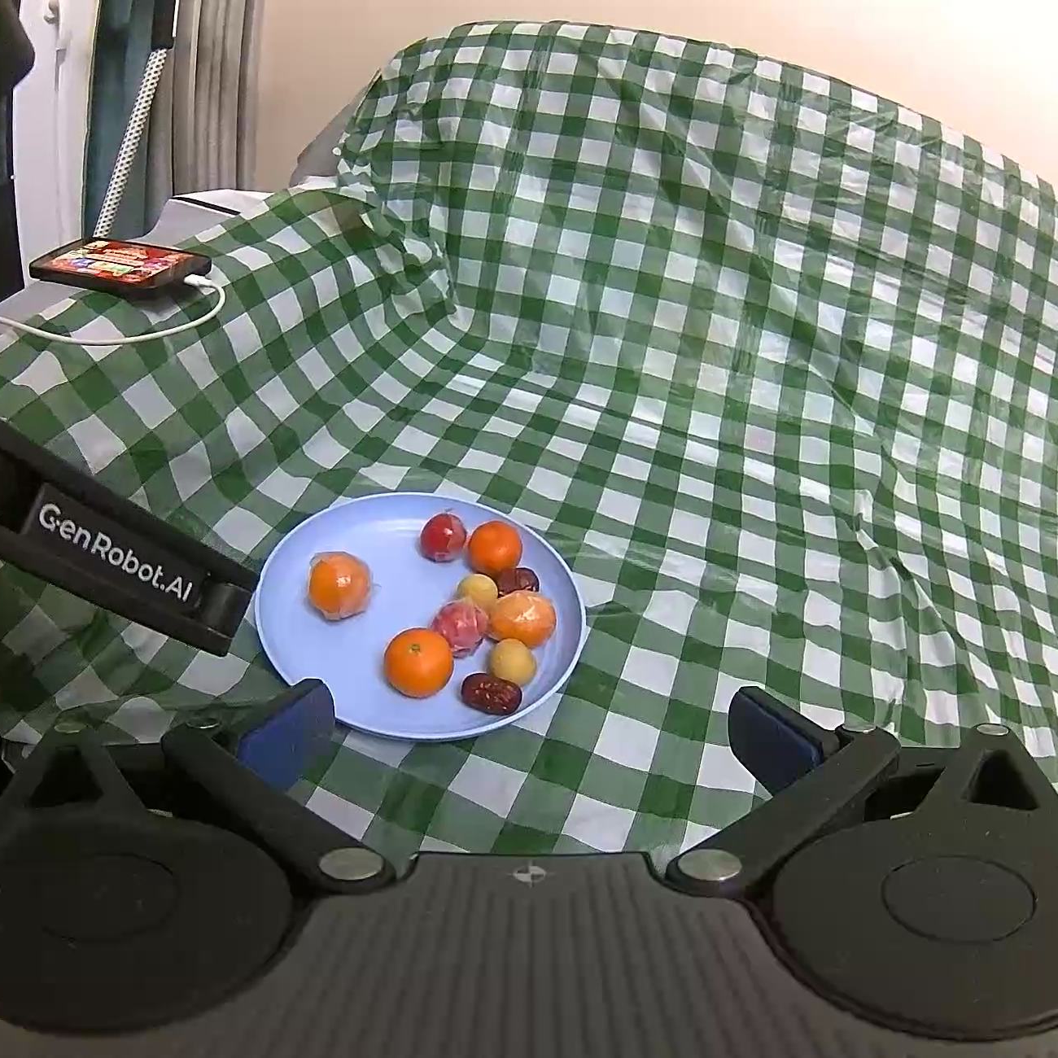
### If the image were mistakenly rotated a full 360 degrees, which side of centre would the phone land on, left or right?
left

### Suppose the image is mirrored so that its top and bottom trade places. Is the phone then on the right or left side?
left

